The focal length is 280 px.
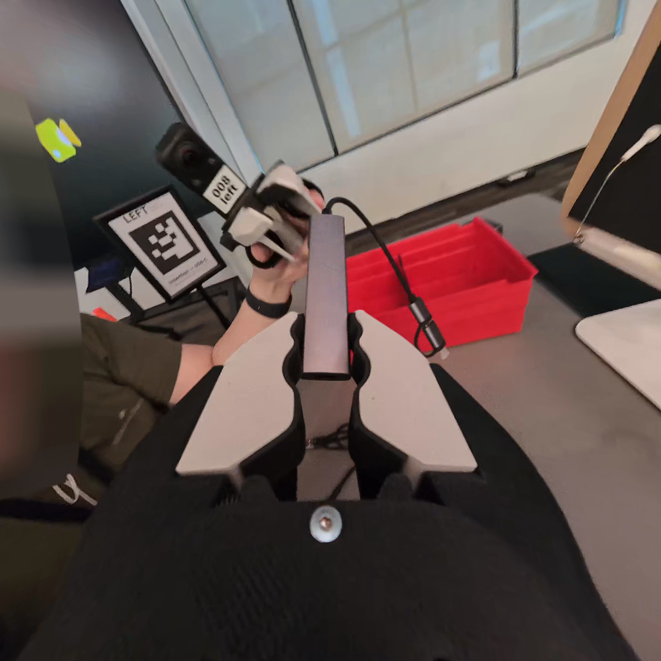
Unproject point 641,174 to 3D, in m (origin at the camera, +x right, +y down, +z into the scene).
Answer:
(0.273, -0.137, 0.243)

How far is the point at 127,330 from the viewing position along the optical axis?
1.433 ft

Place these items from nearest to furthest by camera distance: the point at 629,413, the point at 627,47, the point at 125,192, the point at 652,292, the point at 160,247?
1. the point at 629,413
2. the point at 652,292
3. the point at 160,247
4. the point at 125,192
5. the point at 627,47

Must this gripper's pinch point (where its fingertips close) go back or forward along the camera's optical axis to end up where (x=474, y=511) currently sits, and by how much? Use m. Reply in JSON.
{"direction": "back", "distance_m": 0.090}

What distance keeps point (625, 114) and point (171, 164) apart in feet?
1.399

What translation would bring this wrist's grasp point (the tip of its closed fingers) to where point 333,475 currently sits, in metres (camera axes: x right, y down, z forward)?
(0.005, 0.184, 0.194)

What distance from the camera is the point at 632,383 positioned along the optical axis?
0.962 ft

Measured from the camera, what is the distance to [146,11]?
184.5cm

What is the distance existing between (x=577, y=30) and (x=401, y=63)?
51.94 inches

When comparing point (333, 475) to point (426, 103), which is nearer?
point (333, 475)

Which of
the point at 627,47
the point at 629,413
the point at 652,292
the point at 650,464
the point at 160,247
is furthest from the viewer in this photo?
the point at 627,47

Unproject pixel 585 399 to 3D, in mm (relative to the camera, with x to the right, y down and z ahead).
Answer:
(276, 75, 301)

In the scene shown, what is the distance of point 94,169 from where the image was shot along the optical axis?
4.231ft

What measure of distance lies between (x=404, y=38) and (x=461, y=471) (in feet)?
10.318

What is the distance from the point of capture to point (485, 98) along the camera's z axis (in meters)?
2.296

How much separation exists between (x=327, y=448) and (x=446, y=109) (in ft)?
9.820

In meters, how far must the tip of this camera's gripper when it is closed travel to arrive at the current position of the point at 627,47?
3.701

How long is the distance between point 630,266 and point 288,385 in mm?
317

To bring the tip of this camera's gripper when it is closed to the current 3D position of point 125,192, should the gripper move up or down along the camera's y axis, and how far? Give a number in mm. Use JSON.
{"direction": "up", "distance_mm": 664}

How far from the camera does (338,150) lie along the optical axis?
256.7 centimetres

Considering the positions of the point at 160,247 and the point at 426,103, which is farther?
the point at 426,103

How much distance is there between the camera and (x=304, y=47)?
2171mm

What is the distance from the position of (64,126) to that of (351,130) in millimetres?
2060

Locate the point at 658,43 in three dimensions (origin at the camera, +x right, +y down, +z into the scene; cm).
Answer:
(27.7, -24.3, 23.4)

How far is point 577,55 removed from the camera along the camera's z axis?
7.043 ft

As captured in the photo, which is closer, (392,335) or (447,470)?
(447,470)

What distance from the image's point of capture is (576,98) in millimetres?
2295
